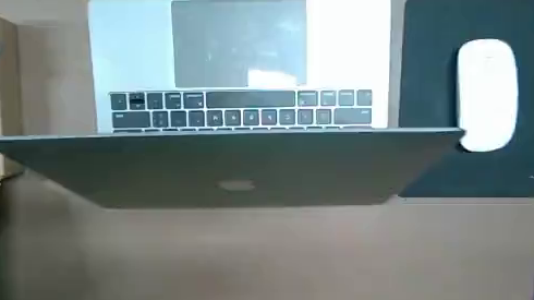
| width across the white mouse | 0.058 m. |
| the white mouse max extent | 0.111 m. |
